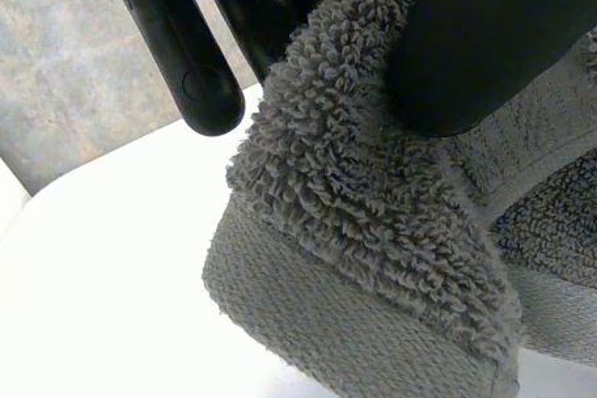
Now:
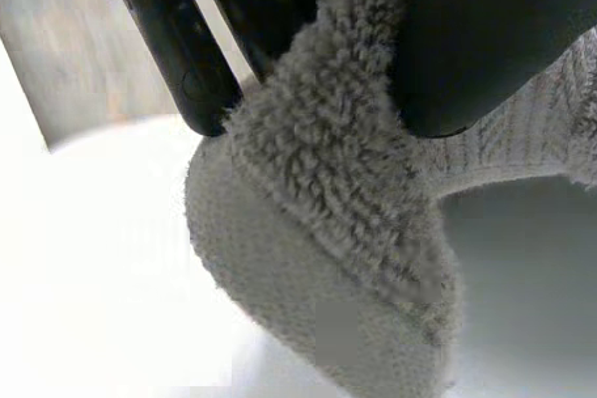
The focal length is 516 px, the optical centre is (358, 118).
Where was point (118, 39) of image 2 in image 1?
[76, 76]
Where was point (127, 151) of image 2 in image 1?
[109, 180]
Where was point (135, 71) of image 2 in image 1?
[100, 103]
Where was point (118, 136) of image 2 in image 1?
[98, 170]
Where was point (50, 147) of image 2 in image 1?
[33, 197]
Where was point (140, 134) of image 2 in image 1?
[119, 162]
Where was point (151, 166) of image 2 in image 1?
[133, 188]
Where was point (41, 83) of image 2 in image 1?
[11, 136]
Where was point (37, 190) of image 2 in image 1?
[26, 236]
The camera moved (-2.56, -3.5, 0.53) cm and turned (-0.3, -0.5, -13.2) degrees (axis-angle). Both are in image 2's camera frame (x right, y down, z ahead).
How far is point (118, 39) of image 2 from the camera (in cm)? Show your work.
In image 1: (76, 76)
Lens distortion: small
Without the rotation = (76, 76) rotated by (0.3, 0.5, 13.2) degrees = (99, 11)
Disparity in y = 11 - 39 = -28 px
Pixels from centre = 11 - 118 = -107 px
Depth = (focal length * move down - pixels from centre * move ahead) / disparity = (516 * (-3.5) - (-107) * 0.53) / (-28) = (-1806 - (-56.71)) / (-28) = -1749.29 / (-28) = 62.5 cm
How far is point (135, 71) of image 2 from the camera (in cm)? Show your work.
In image 1: (100, 103)
Lens distortion: small
Without the rotation = (100, 103) rotated by (0.3, 0.5, 13.2) degrees = (116, 43)
Disparity in y = 43 - 71 = -28 px
Pixels from centre = 43 - 118 = -75 px
Depth = (focal length * move down - pixels from centre * move ahead) / disparity = (516 * (-3.5) - (-75) * 0.53) / (-28) = (-1806 - (-39.75)) / (-28) = -1766.25 / (-28) = 63.1 cm
